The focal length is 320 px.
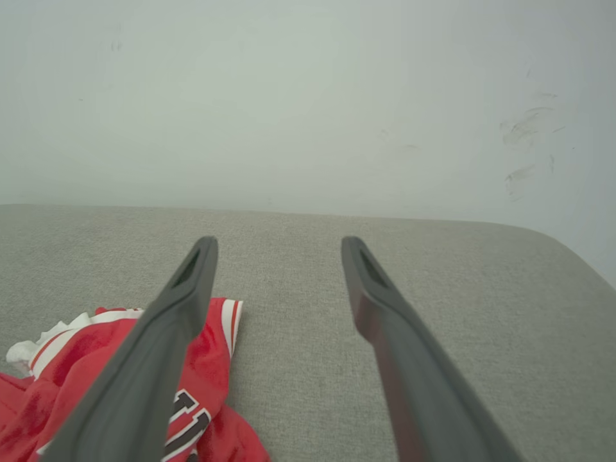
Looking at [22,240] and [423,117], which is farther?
[423,117]

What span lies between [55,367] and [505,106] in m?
0.69

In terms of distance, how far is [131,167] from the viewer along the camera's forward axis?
643mm

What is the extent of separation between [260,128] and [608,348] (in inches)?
22.00

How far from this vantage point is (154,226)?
44.7 cm

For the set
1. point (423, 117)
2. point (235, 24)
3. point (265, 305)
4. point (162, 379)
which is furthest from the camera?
point (423, 117)

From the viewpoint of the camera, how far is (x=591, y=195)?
624 mm

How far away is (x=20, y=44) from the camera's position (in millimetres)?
521

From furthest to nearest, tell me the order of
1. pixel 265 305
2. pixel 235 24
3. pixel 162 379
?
pixel 235 24 > pixel 265 305 > pixel 162 379

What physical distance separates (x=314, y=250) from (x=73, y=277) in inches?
11.59

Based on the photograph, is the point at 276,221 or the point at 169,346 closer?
the point at 169,346

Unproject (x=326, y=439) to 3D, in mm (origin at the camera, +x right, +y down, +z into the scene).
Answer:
(13, 148, 223)

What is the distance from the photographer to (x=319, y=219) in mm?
494

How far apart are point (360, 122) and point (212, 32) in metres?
0.30

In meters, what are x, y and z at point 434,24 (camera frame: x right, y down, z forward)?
(0.197, -0.324, 0.498)

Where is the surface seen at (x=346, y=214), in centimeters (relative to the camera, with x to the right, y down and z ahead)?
(7.9, -3.6, 67.5)

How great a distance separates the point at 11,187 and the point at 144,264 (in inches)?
25.15

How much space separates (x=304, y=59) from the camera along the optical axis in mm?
528

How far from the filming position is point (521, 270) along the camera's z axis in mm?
399

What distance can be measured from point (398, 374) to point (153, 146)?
67.7cm

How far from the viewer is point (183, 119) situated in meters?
0.58

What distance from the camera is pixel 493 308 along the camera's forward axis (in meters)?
0.34

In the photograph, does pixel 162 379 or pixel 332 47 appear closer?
pixel 162 379
